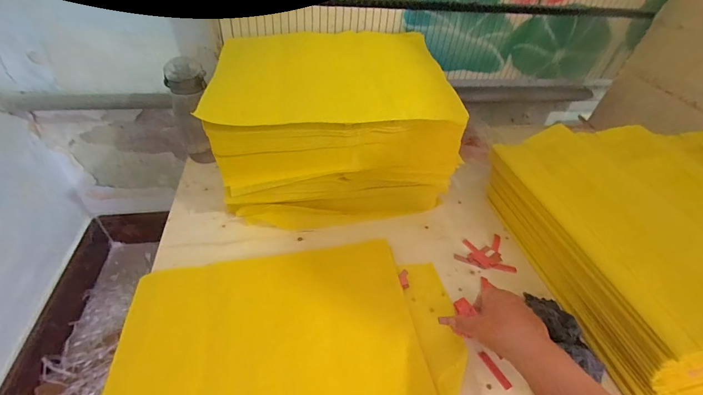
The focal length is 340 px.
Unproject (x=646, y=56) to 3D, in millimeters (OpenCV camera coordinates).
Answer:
(668, -319, 760)

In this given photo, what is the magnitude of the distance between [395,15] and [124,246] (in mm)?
989

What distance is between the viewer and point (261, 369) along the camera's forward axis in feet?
1.297

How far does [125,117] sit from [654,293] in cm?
100.5

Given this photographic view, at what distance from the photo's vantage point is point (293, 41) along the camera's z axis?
0.619 m

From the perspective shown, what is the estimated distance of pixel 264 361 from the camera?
1.313 ft

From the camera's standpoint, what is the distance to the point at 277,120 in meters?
0.441

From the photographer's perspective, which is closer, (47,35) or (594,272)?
(594,272)

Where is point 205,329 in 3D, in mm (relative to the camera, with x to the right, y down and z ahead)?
(-184, 166, 422)

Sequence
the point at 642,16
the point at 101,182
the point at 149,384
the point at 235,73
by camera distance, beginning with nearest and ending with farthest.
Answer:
the point at 149,384 < the point at 235,73 < the point at 642,16 < the point at 101,182

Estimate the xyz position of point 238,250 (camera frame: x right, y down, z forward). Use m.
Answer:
(-0.180, 0.084, 0.532)

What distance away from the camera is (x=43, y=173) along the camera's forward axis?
796 mm

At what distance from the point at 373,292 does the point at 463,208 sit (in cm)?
27.5

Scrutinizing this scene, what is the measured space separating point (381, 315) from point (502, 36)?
2.086 ft

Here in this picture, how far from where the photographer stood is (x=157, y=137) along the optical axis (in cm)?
82.9

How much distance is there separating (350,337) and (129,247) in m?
0.897

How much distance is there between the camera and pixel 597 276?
15.76 inches

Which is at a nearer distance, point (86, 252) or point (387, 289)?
point (387, 289)

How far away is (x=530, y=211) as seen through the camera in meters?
0.514

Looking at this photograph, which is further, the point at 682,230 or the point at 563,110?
the point at 563,110

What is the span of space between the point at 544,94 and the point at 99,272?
1337mm

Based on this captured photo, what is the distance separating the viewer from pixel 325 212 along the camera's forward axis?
584mm

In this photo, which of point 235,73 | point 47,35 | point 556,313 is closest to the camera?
point 556,313
